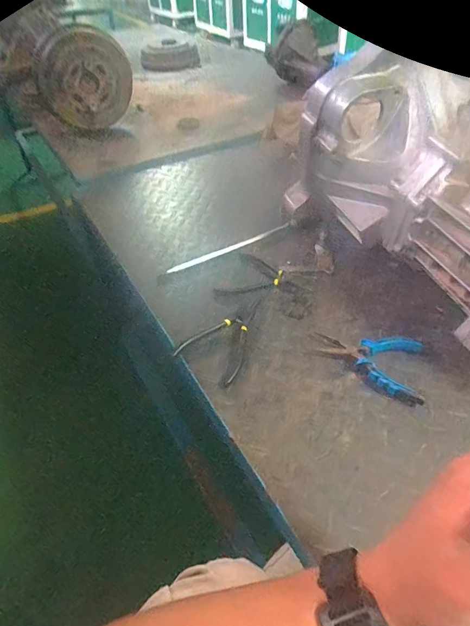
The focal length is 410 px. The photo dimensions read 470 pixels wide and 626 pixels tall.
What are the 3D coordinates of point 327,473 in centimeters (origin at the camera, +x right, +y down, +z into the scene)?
(10.0, 17.4, 44.6)

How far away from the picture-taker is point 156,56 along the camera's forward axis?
1.44m

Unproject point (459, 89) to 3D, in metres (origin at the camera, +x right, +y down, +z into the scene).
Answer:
(0.296, -0.295, 0.542)

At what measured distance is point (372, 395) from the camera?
0.51 meters

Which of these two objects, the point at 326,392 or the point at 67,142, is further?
the point at 67,142

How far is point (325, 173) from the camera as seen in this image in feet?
2.06

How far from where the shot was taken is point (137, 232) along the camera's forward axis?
30.14 inches

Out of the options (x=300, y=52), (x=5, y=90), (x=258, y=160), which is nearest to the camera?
(x=258, y=160)

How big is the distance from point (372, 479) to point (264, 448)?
0.391 ft

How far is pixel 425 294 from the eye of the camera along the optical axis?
625 millimetres

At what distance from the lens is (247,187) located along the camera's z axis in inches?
34.60

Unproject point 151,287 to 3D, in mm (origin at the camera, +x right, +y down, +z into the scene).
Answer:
(-131, -40, 649)

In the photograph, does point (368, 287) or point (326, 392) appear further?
point (368, 287)

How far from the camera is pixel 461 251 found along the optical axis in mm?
529

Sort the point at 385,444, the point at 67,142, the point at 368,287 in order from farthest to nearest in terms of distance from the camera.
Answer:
the point at 67,142 > the point at 368,287 > the point at 385,444

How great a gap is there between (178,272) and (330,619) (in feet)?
1.73

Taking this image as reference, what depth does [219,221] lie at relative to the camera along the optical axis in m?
0.80

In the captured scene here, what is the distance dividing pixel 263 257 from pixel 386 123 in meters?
0.27

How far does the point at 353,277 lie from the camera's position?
2.172ft

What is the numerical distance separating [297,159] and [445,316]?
12.89 inches

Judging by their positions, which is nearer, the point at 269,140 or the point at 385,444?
the point at 385,444

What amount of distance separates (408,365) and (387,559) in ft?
1.11

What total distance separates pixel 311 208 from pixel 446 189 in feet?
0.73
